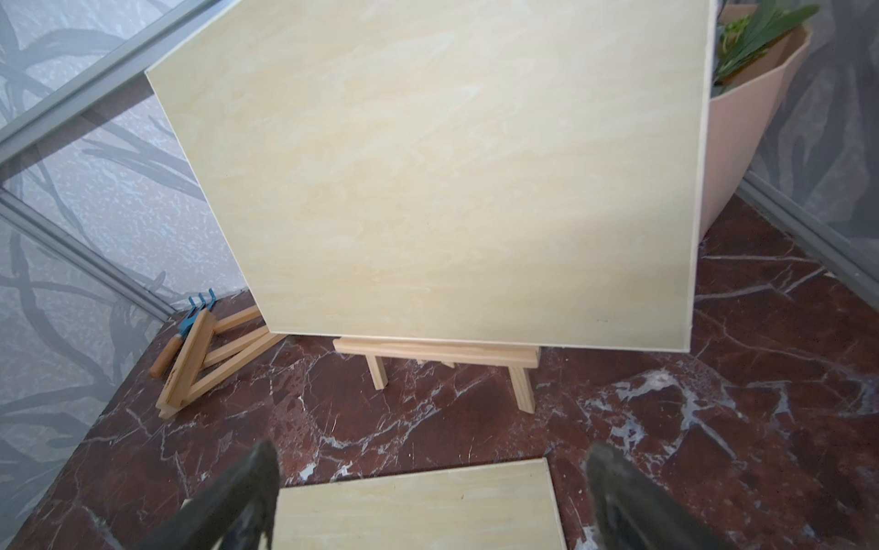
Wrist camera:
**Question:** Does the top board located at (447, 161) appear on the right-hand side relative to the gripper?
**Answer:** Yep

**Question:** From the tips of the fingers, how far forward along the approach axis is the top board located at (447, 161), in cm?
**Answer:** 17.6 cm

**Question:** Am I supposed to move up or down in my camera frame to point at the top board located at (447, 161)?
**Answer:** Up

**Question:** Is the smaller easel located at (520, 358) positioned to the left or right of the gripper in this frame?
**Answer:** Right

**Question:** Along the approach axis only, how far from the fingertips to the smaller easel located at (520, 358), in cm?
**Answer:** 14.0 cm

